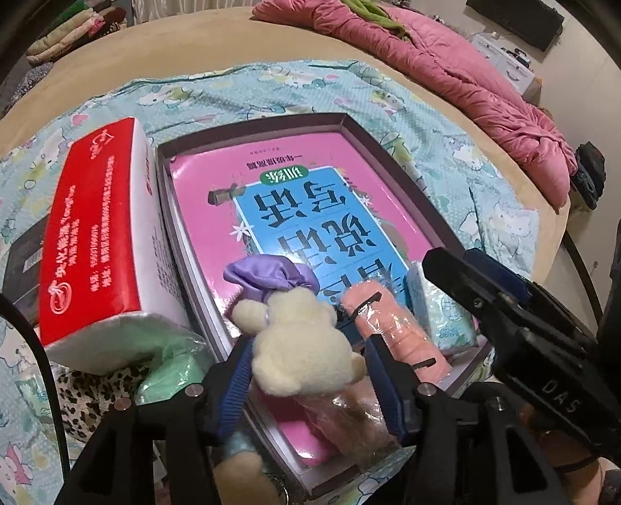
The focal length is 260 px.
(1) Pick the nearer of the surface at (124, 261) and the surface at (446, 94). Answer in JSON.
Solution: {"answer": "surface at (124, 261)"}
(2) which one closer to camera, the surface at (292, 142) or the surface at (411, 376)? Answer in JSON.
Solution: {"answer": "surface at (411, 376)"}
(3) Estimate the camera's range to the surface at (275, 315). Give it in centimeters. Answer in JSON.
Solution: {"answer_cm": 11.5}
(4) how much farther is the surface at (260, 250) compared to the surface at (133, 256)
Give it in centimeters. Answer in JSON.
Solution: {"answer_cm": 10.0}
